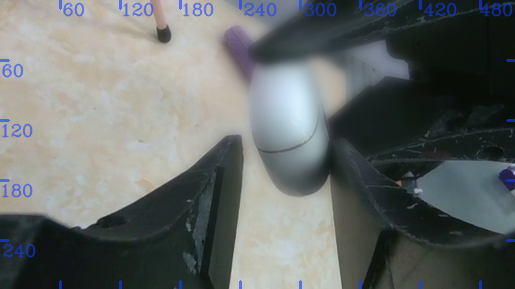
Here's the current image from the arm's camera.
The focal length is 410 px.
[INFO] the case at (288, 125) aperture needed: 1.0 inches
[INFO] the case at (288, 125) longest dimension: 1.8 inches
